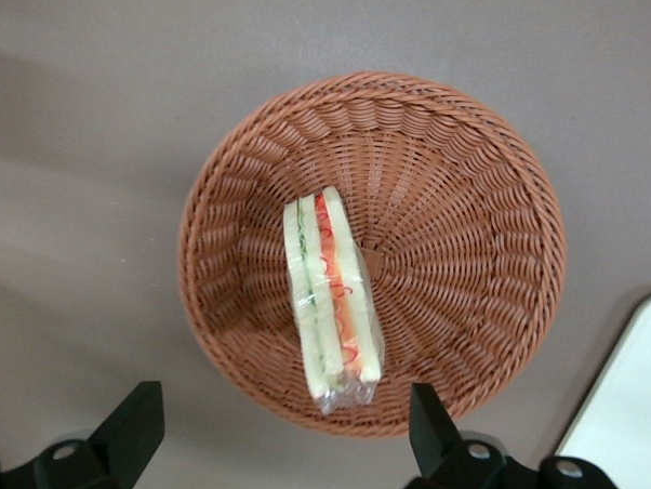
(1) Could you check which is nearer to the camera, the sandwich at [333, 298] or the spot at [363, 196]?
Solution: sandwich at [333, 298]
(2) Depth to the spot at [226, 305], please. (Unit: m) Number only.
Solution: 0.357
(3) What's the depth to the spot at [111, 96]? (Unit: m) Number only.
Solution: 0.344
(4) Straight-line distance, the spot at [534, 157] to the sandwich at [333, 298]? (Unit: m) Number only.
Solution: 0.167
